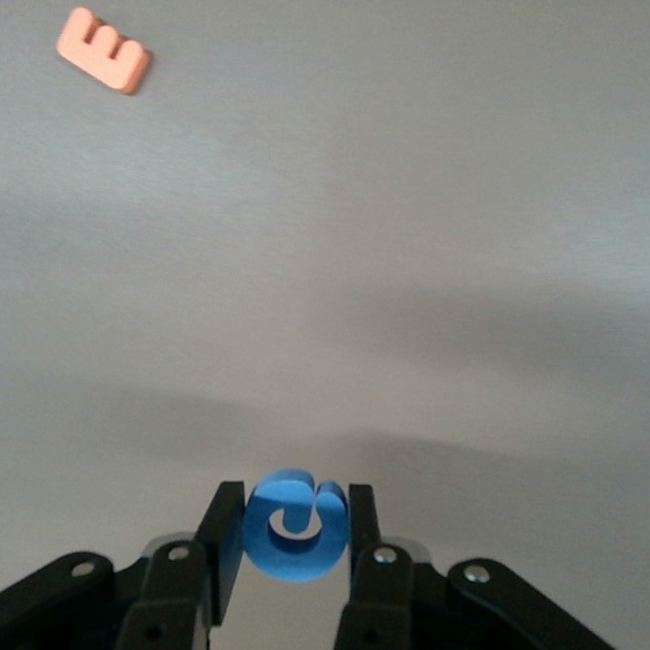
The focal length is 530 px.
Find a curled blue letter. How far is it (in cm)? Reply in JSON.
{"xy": [294, 561], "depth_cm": 15.0}
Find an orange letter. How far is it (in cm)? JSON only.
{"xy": [87, 44], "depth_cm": 20.7}
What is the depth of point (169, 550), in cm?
11.8
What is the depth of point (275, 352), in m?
0.229
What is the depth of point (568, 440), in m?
0.226
